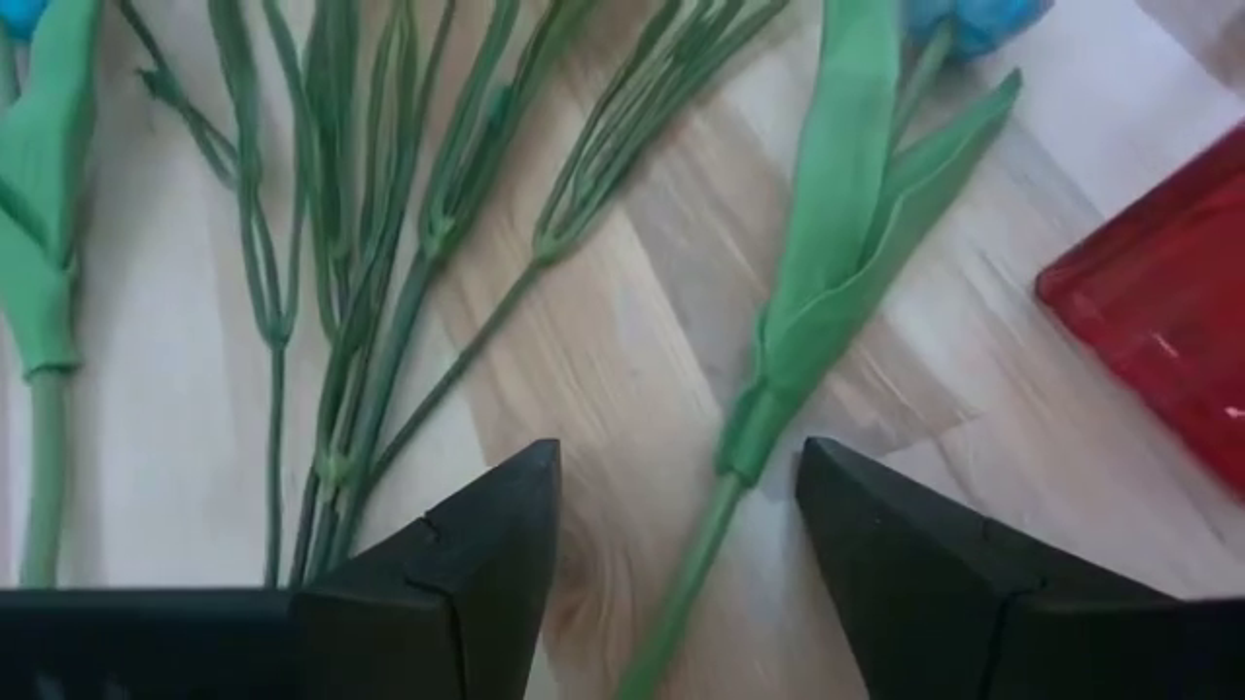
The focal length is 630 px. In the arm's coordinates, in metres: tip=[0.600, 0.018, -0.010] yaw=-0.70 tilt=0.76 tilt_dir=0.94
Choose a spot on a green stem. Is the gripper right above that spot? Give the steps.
Green stem: at (49, 380)
Spot straight below the gripper: (685, 460)
Offset right in the image ≈ -0.121 m
Offset up in the image ≈ 0.016 m
Image right, in the arm's axes = (cos(yaw), sin(yaw)) = (cos(-0.70), sin(-0.70)) = (0.765, -0.644)
Image up, in the arm's axes = (-sin(yaw), cos(yaw)) = (0.644, 0.765)
Move = offset right × image right + offset up × image up = -0.121 × (0.765, -0.644) + 0.016 × (0.644, 0.765) = (-0.082, 0.090) m
New position = tip + move = (0.600, 0.018) + (-0.082, 0.090) = (0.518, 0.108) m
Length of the move = √((-0.082)² + 0.090²) = 0.122 m
Lined up (within 0.02 m)? 0.122 ≥ 0.02, so no
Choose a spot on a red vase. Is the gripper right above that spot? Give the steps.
Red vase: at (1142, 290)
Spot straight below the gripper: (685, 460)
Offset right in the image ≈ 0.069 m
Offset up in the image ≈ 0.022 m
Image right, in the arm's axes = (cos(yaw), sin(yaw)) = (cos(-0.70), sin(-0.70)) = (0.765, -0.644)
Image up, in the arm's axes = (-sin(yaw), cos(yaw)) = (0.644, 0.765)
Move = offset right × image right + offset up × image up = 0.069 × (0.765, -0.644) + 0.022 × (0.644, 0.765) = (0.067, -0.028) m
New position = tip + move = (0.600, 0.018) + (0.067, -0.028) = (0.667, -0.010) m
Length of the move = √(0.067² + (-0.028)²) = 0.073 m
Lined up (within 0.02 m)? 0.073 ≥ 0.02, so no
